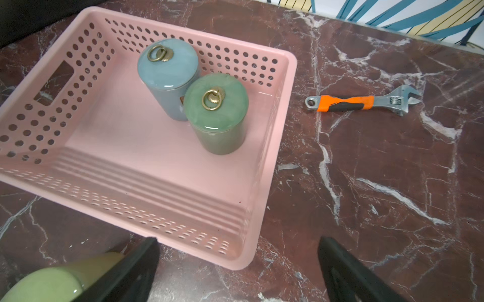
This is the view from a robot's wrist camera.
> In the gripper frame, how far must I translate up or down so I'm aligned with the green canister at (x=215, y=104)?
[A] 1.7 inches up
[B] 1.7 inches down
[A] 1.7 inches up
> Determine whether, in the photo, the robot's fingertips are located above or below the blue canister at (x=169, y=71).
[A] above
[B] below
[B] below
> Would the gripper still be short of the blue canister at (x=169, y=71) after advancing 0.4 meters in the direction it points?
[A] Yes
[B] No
[B] No
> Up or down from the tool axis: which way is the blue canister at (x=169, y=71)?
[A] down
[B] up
[B] up
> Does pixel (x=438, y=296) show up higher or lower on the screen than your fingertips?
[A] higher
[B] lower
[B] lower
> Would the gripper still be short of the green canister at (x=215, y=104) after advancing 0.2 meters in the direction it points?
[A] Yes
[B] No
[B] No
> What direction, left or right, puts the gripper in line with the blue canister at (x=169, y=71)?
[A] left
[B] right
[A] left
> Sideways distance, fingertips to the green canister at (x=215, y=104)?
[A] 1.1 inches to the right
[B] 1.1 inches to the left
[B] 1.1 inches to the left
